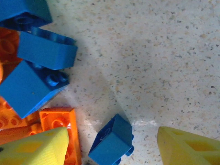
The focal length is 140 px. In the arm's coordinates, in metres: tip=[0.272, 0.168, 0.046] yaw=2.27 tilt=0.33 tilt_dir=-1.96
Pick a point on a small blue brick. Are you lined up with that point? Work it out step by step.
Small blue brick: at (110, 139)
Where the gripper would land: (114, 126)
Gap right in the image ≈ -0.002 m
Gap up in the image ≈ -0.007 m
Image right, in the arm's axes = (cos(yaw), sin(yaw)) = (cos(2.27), sin(2.27)) = (-0.644, 0.765)
Image up, in the arm's axes = (-sin(yaw), cos(yaw)) = (-0.765, -0.644)
Move = gap right · image right + gap up · image up = -0.002 · (-0.644, 0.765) + (-0.007) · (-0.765, -0.644) = (0.007, 0.003) m
Target = tip + move = (0.272, 0.168) + (0.007, 0.003) = (0.279, 0.171) m
Distance to move = √(0.007² + 0.003²) = 0.008 m
Lined up (within 0.02 m)? 0.008 < 0.02, so yes
